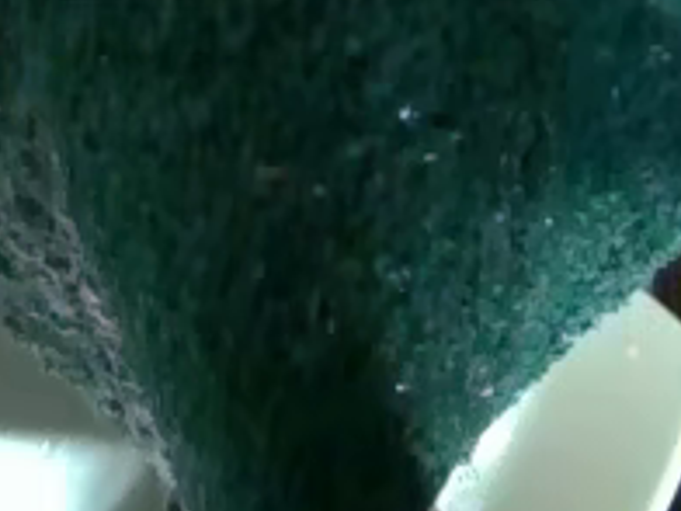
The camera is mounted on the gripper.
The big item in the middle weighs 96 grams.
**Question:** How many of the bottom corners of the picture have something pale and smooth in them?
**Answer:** Two

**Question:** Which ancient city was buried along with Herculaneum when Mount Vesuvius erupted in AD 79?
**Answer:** Pompeii

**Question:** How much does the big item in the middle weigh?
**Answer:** It weighs 96 grams.

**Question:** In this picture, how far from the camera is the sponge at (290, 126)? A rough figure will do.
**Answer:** 63 millimeters from the camera.

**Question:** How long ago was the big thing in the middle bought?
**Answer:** I can't tell from the photo when it was bought.

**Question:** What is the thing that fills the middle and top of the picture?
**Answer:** A rough, dark green sponge or scouring pad

